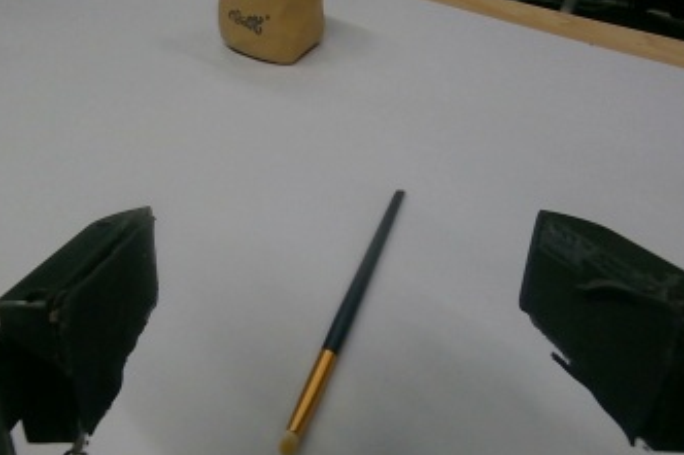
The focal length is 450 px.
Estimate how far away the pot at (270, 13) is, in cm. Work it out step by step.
True size ≈ 8.0 cm
Opposite edges: (219, 15), (322, 15)
Apparent size = 322 − 219 = 103 px
Depth = focal length × true size ÷ apparent size = 450 × 8.0 ÷ 103 = 35.0 cm
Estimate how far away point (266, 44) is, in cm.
33.9
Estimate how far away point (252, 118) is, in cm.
30.7
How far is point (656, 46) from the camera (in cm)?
36.9
